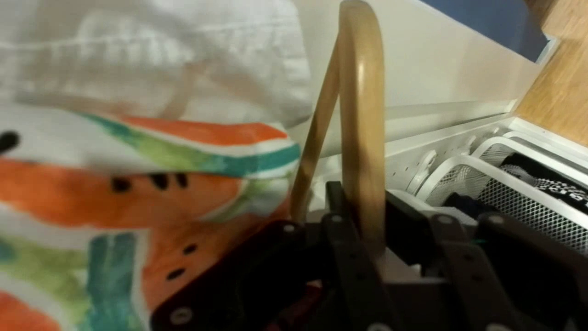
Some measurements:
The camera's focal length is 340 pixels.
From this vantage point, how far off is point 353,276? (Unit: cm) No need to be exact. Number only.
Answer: 9
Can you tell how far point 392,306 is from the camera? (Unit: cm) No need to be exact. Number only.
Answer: 8
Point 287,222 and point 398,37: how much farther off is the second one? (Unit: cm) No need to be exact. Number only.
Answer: 13
